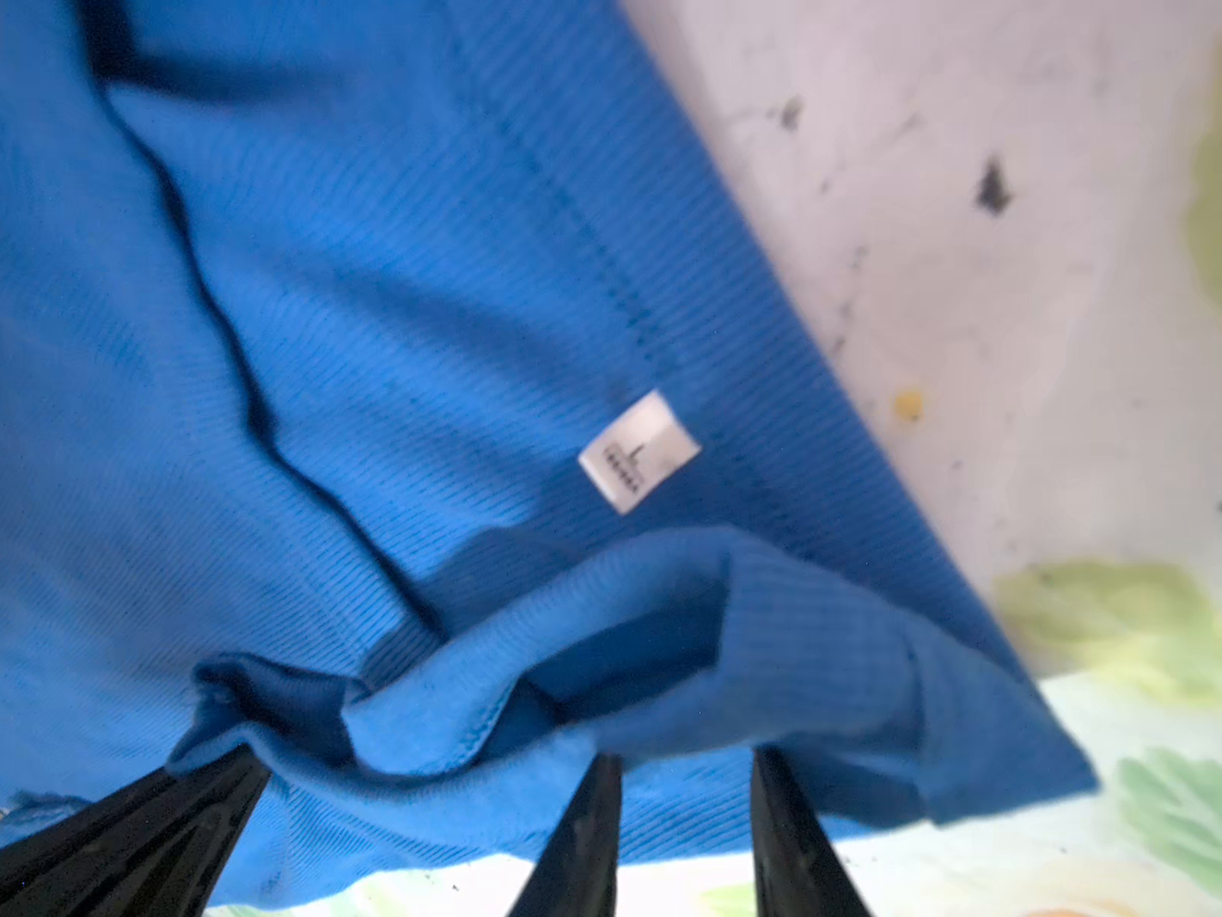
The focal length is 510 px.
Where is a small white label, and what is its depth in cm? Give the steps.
Location: (639, 453)
Edge pixels: (596, 488), (677, 419)
Size in pixels = √((677 − 596)² + (488 − 419)²) = 106 px
True size ≈ 1.8 cm
Depth = focal length × true size / size in pixels = 510 × 1.8 / 106 = 8.7 cm
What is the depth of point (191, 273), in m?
0.09
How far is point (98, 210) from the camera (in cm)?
8.0
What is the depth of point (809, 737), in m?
0.08
